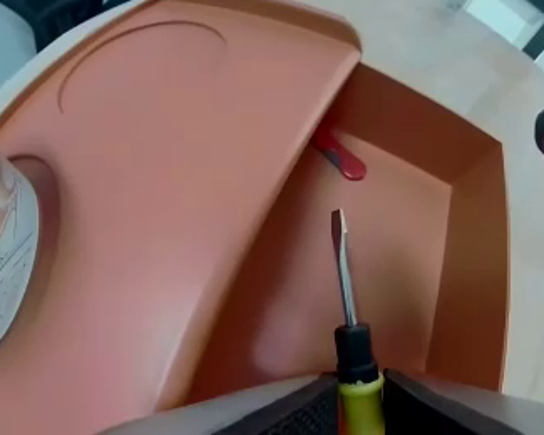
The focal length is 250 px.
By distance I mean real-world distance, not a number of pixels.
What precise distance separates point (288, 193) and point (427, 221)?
93mm

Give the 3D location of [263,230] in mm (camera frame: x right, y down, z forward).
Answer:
(-5, 7, 141)

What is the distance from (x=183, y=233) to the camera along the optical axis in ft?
0.24

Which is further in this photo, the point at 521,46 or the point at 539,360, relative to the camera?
the point at 521,46

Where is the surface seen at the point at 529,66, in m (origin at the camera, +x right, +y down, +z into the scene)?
(0.542, -0.382, 0.345)

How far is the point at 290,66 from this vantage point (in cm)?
11.1

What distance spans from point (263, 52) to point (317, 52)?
0.03 m

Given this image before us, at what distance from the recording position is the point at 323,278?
129 mm

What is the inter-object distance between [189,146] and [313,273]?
8.4cm

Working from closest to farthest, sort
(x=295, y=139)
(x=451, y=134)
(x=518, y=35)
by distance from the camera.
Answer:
(x=295, y=139), (x=451, y=134), (x=518, y=35)

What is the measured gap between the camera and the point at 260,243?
0.450 ft

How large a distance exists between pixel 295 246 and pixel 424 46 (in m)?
0.35

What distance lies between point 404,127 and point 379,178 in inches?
1.49

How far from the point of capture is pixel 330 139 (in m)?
0.17

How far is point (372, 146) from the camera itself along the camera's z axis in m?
0.17

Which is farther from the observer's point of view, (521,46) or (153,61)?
(521,46)

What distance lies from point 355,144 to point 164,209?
139mm

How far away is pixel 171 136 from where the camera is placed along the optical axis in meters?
0.09

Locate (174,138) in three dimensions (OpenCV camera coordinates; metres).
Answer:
(-0.034, -0.027, 0.090)

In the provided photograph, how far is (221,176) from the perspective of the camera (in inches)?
3.26

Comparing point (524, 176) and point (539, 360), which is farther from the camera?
point (524, 176)

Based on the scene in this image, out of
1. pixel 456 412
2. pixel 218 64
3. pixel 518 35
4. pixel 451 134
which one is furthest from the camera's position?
pixel 518 35

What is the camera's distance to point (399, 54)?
256mm
